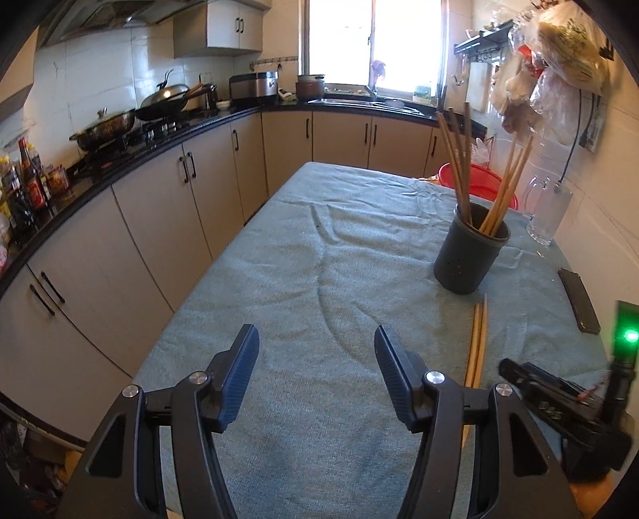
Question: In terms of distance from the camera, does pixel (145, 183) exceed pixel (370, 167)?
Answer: nope

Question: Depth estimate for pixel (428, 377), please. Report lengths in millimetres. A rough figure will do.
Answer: 74 millimeters

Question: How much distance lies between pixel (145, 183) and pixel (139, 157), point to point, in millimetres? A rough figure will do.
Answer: 108 millimeters

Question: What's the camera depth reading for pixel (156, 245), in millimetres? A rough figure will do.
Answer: 858 millimeters

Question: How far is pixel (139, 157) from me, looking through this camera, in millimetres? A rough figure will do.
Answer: 648 millimeters

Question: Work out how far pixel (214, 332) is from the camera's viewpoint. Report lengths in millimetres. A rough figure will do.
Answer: 244 millimeters

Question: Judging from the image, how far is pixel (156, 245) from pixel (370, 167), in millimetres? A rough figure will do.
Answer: 1289 millimeters

